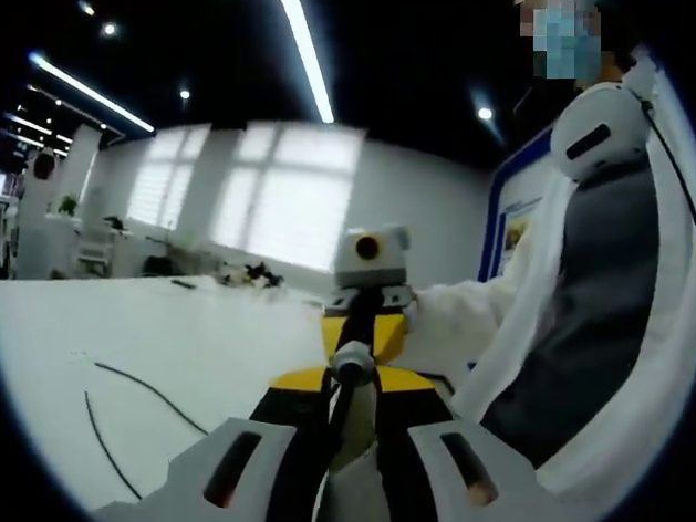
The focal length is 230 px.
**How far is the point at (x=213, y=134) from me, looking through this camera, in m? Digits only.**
2.58

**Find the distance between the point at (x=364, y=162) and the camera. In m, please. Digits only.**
2.45

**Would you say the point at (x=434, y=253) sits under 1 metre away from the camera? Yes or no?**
no

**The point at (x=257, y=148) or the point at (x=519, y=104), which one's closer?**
point at (x=519, y=104)

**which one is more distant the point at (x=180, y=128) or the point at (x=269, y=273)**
point at (x=180, y=128)

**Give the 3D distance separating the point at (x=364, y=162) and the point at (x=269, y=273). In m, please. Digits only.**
1.59

